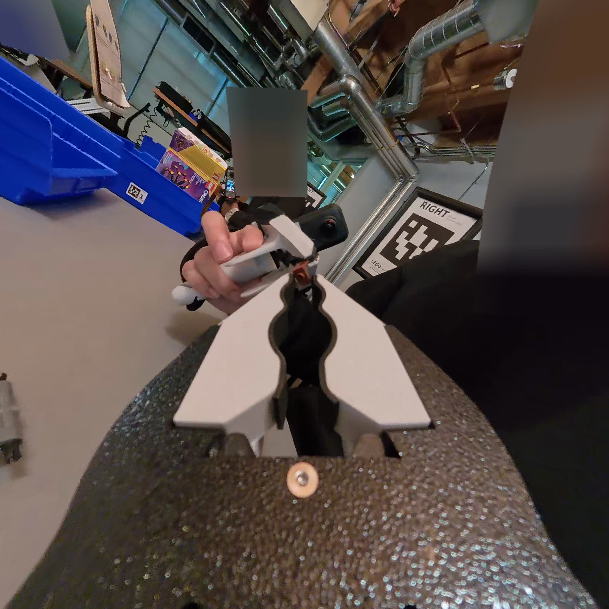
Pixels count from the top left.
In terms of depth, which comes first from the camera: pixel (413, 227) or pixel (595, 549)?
Pixel (595, 549).
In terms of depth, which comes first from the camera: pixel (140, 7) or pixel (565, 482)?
Pixel (565, 482).
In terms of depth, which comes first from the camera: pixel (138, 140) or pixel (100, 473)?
Pixel (100, 473).
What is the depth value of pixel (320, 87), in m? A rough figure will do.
Roughly 3.65 m.
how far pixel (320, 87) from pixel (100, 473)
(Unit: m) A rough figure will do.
Roughly 4.78 m.
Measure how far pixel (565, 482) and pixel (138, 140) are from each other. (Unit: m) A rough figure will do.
Roughly 5.15 m.
